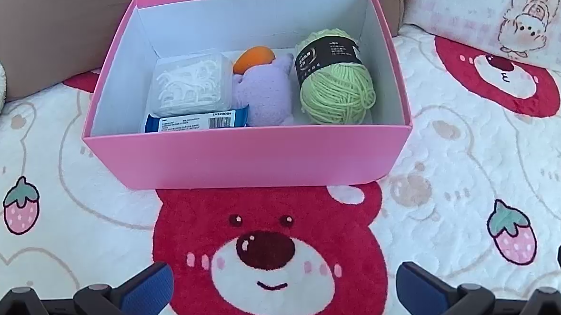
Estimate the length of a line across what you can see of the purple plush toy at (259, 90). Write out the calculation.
Physical span ≈ 6.4 cm
Endpoints: (232, 90), (291, 90)
Apparent span = 291 - 232 = 59 px
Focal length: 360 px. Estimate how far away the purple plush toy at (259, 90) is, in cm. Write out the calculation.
Depth = focal length × physical span / apparent span = 360 × 6.4 / 59 = 39.1 cm
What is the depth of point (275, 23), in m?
0.406
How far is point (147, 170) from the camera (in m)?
0.325
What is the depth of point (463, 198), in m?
0.355
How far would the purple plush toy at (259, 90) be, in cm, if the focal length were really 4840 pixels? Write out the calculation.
Depth = focal length × physical span / apparent span = 4840 × 6.4 / 59 = 525.0 cm
